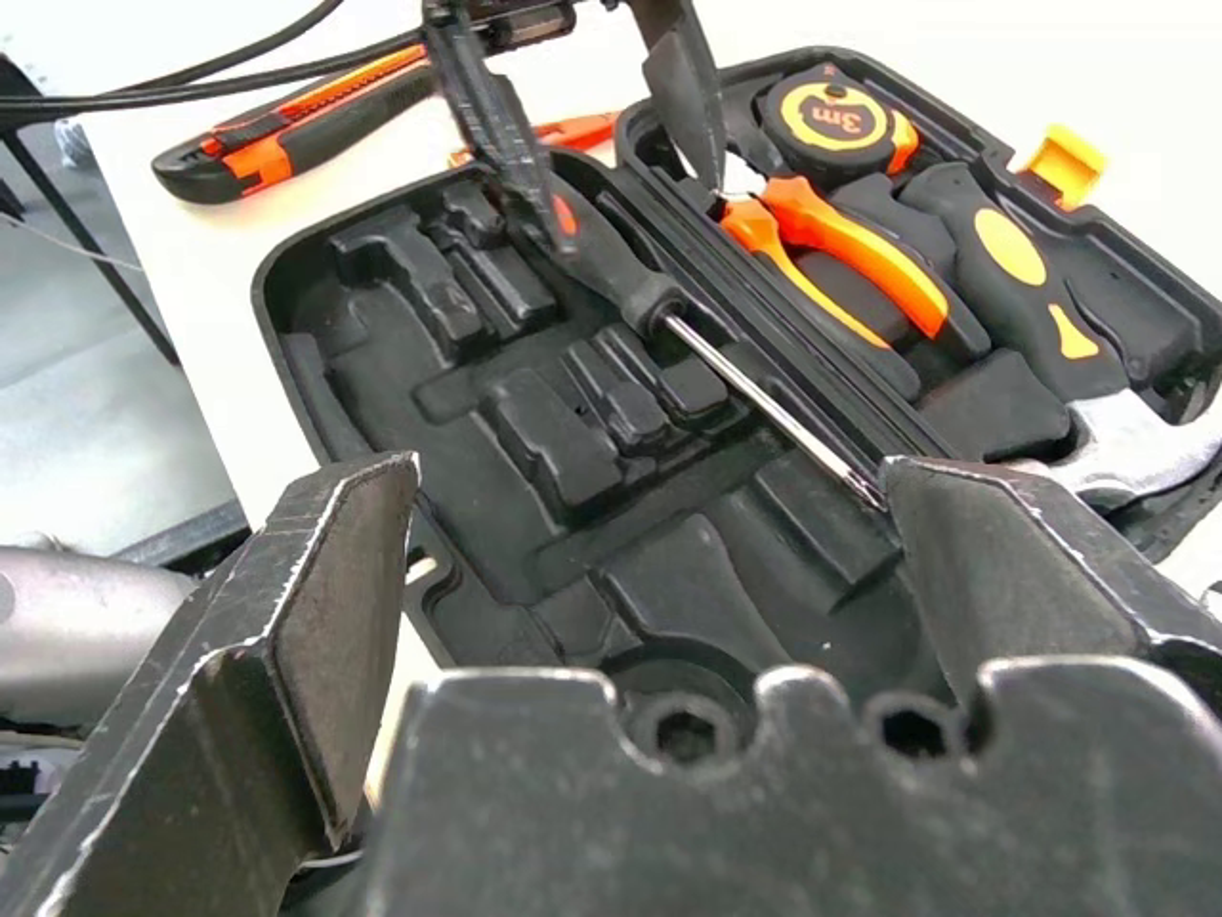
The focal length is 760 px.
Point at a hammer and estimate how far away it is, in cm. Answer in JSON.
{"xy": [1131, 453], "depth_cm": 23.7}
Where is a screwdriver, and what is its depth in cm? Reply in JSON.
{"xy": [604, 266], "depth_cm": 26.6}
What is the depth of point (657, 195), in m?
0.282
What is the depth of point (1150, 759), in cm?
4.4
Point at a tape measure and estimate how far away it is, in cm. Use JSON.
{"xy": [837, 134], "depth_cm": 30.8}
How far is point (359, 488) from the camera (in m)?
0.080
